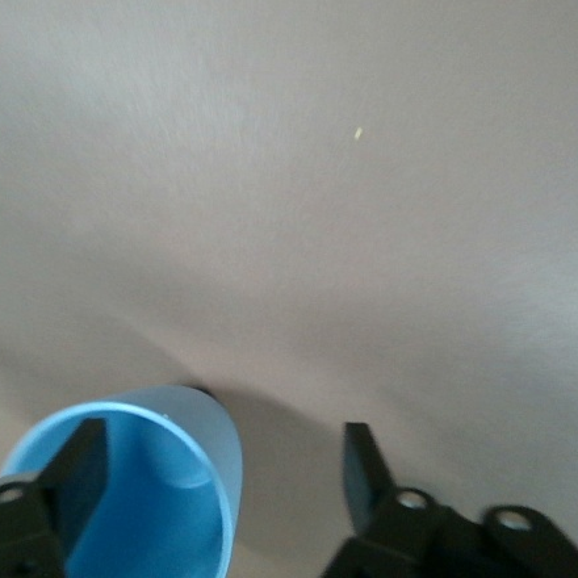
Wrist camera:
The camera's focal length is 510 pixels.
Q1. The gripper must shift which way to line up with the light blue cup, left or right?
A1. Left

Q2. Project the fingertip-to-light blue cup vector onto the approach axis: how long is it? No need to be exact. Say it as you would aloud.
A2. Seven centimetres

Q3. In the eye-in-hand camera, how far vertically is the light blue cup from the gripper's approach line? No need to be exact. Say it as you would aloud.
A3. Six centimetres down

